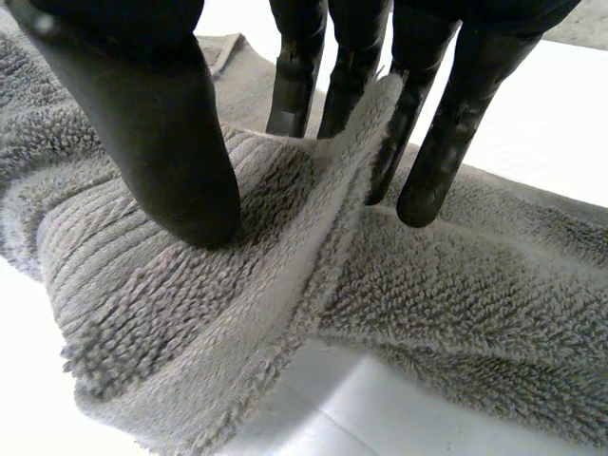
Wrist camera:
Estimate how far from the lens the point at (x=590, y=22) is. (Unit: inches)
17.2 inches
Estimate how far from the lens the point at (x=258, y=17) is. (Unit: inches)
20.9 inches
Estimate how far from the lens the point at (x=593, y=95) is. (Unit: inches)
14.7 inches
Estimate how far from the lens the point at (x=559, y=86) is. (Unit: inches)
15.2 inches
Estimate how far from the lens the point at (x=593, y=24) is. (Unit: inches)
17.2 inches
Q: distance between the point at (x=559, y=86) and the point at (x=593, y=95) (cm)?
3.1 centimetres
